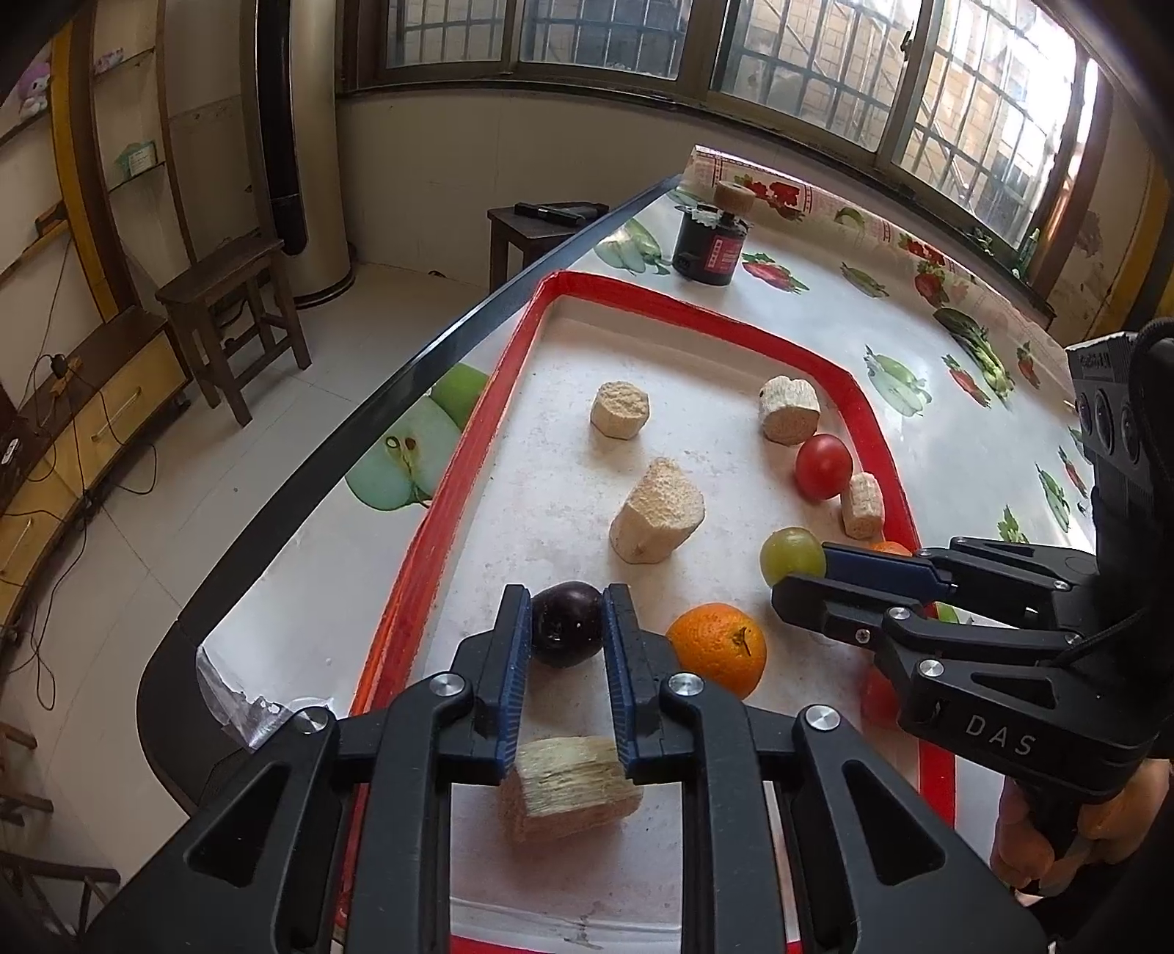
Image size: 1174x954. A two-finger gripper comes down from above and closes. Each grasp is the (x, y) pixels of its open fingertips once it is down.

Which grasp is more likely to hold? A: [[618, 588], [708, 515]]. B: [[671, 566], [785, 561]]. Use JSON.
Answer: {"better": "A", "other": "finger_hits_object"}

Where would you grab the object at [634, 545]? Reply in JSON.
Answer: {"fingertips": [[596, 497], [705, 564]]}

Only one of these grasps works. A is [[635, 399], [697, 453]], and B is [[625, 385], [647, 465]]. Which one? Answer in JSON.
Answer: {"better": "B", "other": "slips"}

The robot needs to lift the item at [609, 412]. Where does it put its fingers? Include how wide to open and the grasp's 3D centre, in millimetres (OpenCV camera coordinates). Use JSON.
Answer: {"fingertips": [[569, 404], [663, 437]], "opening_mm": 46, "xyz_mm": [24, -28, 206]}

